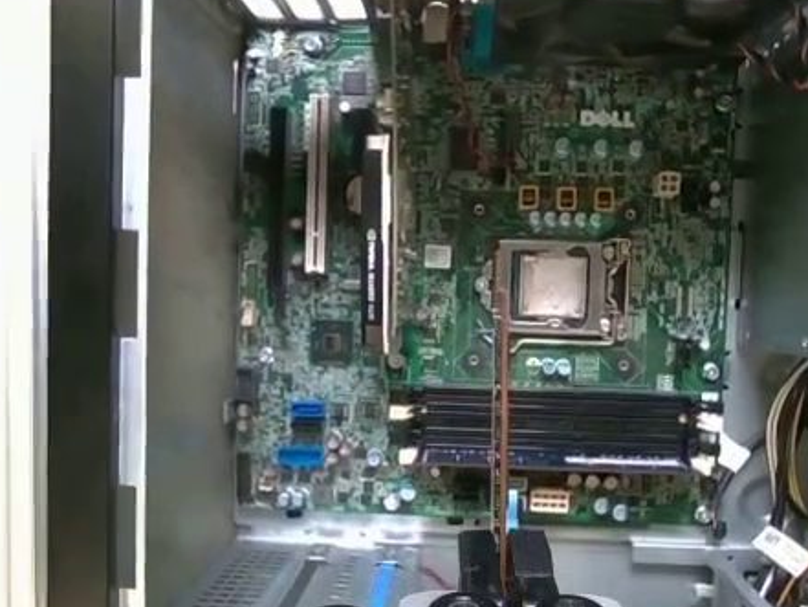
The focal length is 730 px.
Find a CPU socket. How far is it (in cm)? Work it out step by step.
Location: (565, 286)
Endpoints: (508, 290), (627, 290)
Size in pixels = 627 − 508 = 119 px
Actual size ≈ 5.9 cm
Distance = focal length × actual size ÷ size in pixels = 730 × 5.9 ÷ 119 = 36.2 cm
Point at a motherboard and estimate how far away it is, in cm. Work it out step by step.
Location: (464, 226)
Endpoints: (241, 267), (726, 291)
Size in pixels = √((726 − 241)² + (291 − 267)²) = 486 px
Actual size ≈ 24.3 cm
Distance = focal length × actual size ÷ size in pixels = 730 × 24.3 ÷ 486 = 36.5 cm
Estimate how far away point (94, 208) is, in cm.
21.0
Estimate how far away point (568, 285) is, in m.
0.356
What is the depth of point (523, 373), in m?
0.363
